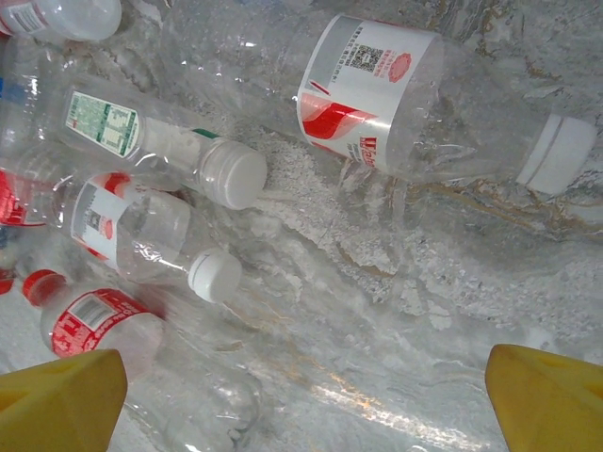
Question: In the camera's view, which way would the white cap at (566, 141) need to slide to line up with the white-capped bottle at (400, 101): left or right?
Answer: left

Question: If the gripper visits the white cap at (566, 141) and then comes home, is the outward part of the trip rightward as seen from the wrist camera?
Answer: yes

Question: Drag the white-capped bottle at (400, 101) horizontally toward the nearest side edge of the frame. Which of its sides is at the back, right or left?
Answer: left

